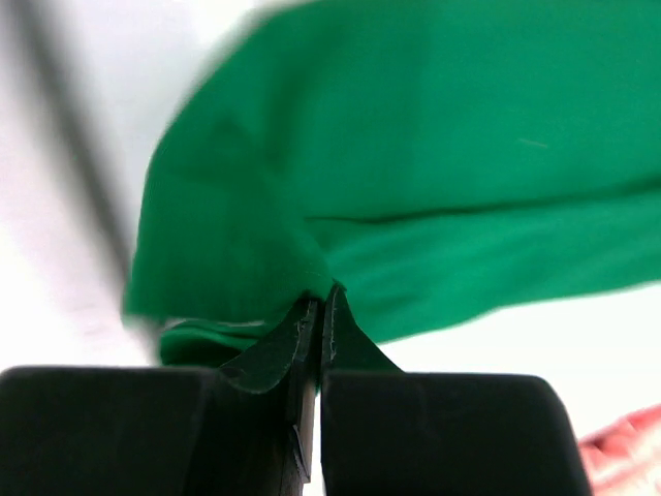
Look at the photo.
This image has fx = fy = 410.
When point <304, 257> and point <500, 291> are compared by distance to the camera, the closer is point <304, 257>.
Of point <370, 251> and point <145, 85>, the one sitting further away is point <370, 251>.
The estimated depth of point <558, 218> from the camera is 9 inches.
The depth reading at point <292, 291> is 7 inches.
